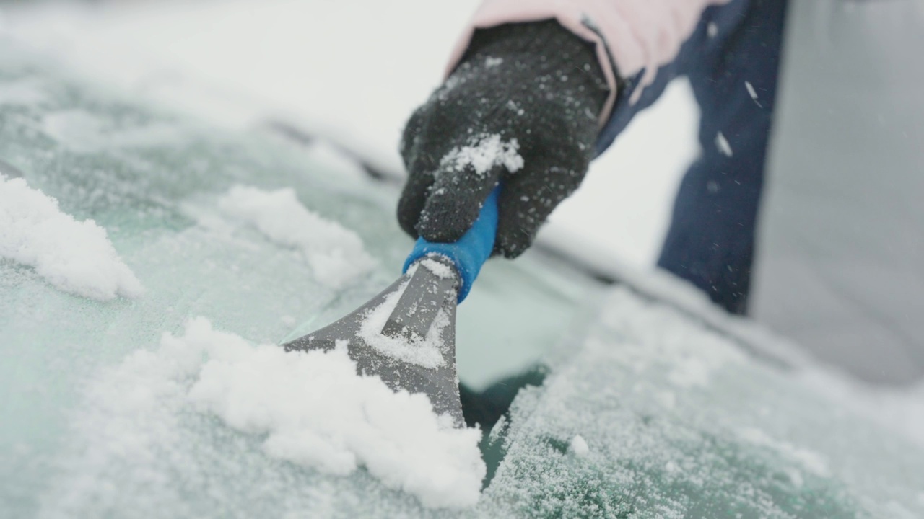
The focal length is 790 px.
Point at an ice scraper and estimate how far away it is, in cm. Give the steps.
Pixel: (416, 318)
Endpoints: (373, 374), (499, 187)
Apparent size = √((499 - 373)² + (374 - 187)²) = 225 px
True size ≈ 10.7 cm
Depth = focal length · true size / apparent size = 790 · 10.7 / 225 = 37.6 cm
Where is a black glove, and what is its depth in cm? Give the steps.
Pixel: (504, 135)
Endpoints: (426, 238), (577, 37)
Apparent size = √((577 - 426)² + (238 - 37)²) = 251 px
True size ≈ 15.1 cm
Depth = focal length · true size / apparent size = 790 · 15.1 / 251 = 47.5 cm
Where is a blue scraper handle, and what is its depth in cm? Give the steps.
Pixel: (465, 246)
Endpoints: (405, 272), (500, 190)
Apparent size = √((500 - 405)² + (272 - 190)²) = 125 px
True size ≈ 6.7 cm
Depth = focal length · true size / apparent size = 790 · 6.7 / 125 = 42.3 cm
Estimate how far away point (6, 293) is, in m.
0.333
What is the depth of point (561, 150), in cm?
47.0
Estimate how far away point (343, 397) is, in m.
0.327
